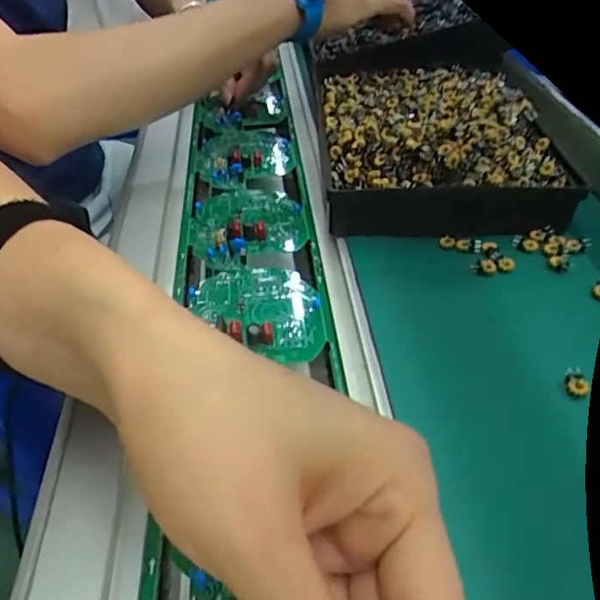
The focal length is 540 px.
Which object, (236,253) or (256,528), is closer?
(256,528)

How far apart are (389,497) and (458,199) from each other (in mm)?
239

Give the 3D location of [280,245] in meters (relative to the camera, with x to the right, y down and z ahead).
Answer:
(-0.013, -0.037, 0.370)

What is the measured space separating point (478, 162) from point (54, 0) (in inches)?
20.34

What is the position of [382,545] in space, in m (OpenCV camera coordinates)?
(0.021, 0.063, 0.139)

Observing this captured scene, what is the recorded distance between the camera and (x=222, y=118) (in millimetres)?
506

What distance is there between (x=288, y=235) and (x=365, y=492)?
0.258 m

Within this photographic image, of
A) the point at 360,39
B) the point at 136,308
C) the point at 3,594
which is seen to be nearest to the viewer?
the point at 136,308

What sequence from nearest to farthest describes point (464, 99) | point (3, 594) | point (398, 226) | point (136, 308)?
point (136, 308) < point (398, 226) < point (464, 99) < point (3, 594)

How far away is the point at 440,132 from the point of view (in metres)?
0.348

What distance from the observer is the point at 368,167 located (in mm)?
354

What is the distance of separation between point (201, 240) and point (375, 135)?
0.460 feet

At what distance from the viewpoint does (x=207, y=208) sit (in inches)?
15.99

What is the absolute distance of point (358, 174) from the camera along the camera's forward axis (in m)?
0.358

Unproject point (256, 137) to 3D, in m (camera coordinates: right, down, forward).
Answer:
(-0.039, -0.146, 0.481)

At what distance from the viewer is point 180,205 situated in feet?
1.347

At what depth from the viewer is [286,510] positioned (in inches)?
4.99

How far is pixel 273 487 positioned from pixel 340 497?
0.068 feet

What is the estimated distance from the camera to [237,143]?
1.567 feet

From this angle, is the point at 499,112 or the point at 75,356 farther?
the point at 499,112

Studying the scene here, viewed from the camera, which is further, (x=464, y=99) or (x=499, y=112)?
(x=464, y=99)

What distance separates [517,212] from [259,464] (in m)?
0.274

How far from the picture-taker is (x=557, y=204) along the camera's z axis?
1.097 feet
